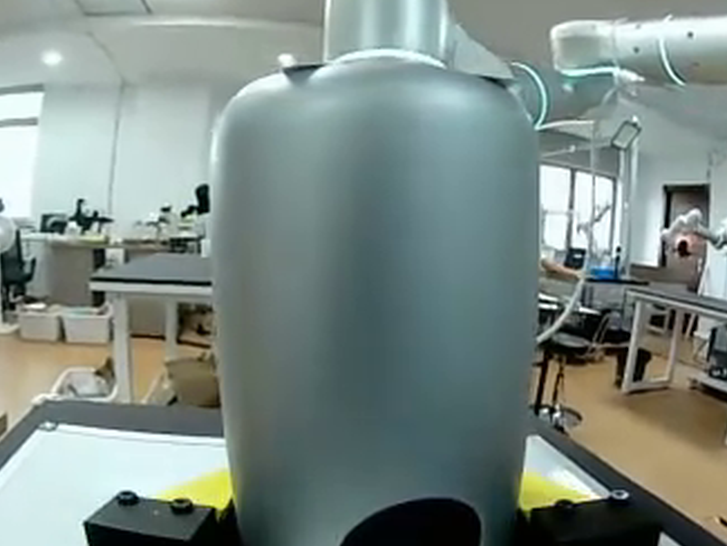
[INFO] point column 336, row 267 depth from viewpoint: 0.066 m.
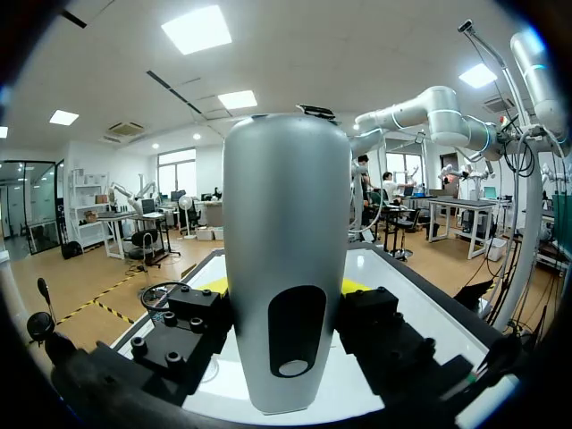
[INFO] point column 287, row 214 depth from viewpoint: 0.069 m.
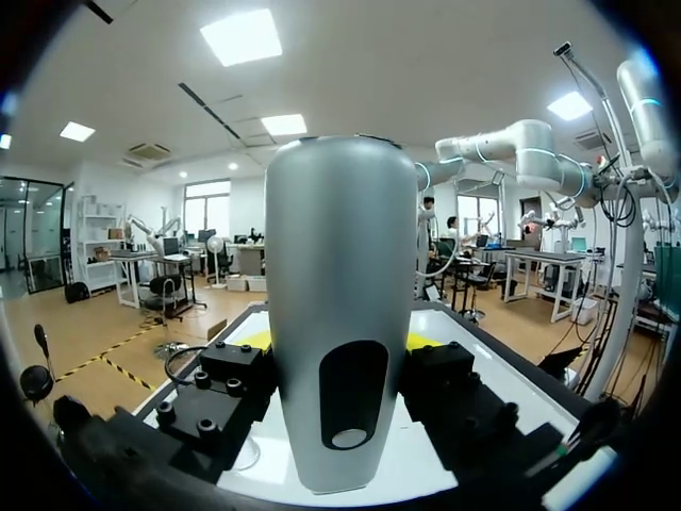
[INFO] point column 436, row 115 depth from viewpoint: 2.538 m.
